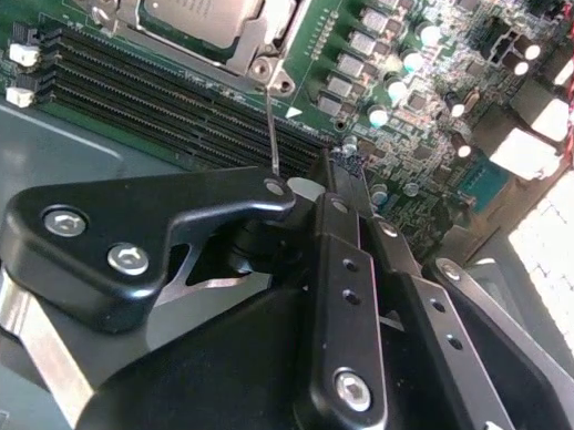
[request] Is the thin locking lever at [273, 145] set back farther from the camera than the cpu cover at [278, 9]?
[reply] Yes.
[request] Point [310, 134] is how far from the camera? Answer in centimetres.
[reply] 21.3 cm.
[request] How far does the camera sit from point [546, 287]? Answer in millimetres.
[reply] 164 mm.
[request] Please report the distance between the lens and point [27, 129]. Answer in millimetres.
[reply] 208 mm.
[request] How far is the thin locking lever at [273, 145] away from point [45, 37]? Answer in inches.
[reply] 4.2 in.
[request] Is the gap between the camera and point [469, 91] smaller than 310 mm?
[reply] Yes.
